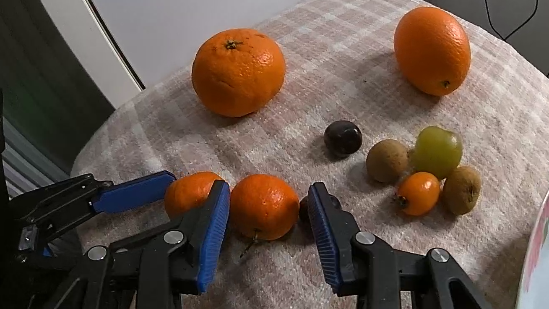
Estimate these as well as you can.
Question: Looking at the large orange located at (239, 65) and the dark fruit located at (342, 135), which would measure shorter in length if you took a ruler to it?
Answer: dark fruit

Question: in this photo, which way does the large orange located at (239, 65) have to slide to end up at the green grape: right or left?
Answer: right

Question: In the photo, is the large orange located at (239, 65) right or left of the dark fruit located at (342, 135)?
Answer: left

Question: If someone slid the dark fruit located at (342, 135) over to the large orange located at (239, 65), would it travel up or down in the frame?
Answer: up

Question: The green grape doesn't move. Which direction in the frame, up or down, does the large orange located at (239, 65) have to travel to reach it?
Answer: down

